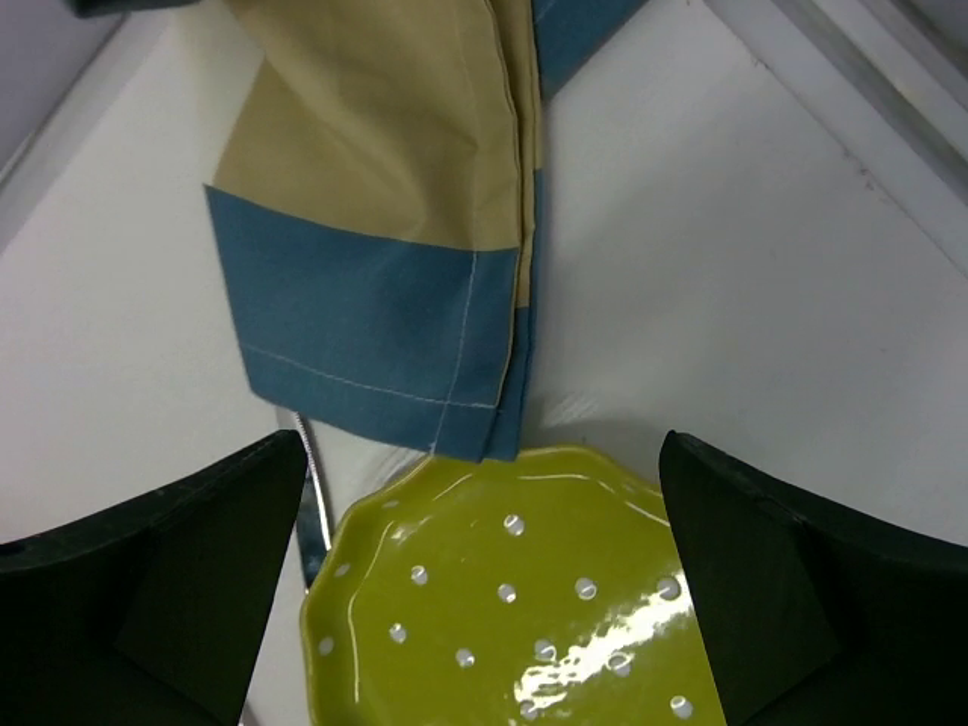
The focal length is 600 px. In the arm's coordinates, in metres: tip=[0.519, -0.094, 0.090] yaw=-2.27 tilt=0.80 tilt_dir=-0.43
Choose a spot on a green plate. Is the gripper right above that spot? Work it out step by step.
Green plate: pixel (515, 592)
Where the gripper would land: (539, 395)
Offset right in the picture ≈ -0.008 m
Offset up in the picture ≈ -0.077 m
Picture right, in the arm's axes = (cos(yaw), sin(yaw)) = (cos(-2.27), sin(-2.27)) = (-0.644, -0.765)
Picture up, in the arm's axes = (-sin(yaw), cos(yaw)) = (0.765, -0.644)
Move = offset right × picture right + offset up × picture up = -0.008 × (-0.644, -0.765) + (-0.077) × (0.765, -0.644) = (-0.054, 0.056) m
New position = tip + move = (0.519, -0.094) + (-0.054, 0.056) = (0.465, -0.038) m
Distance to move = √((-0.054)² + 0.056²) = 0.078 m
Lined up (within 0.02 m)? 0.078 ≥ 0.02, so no
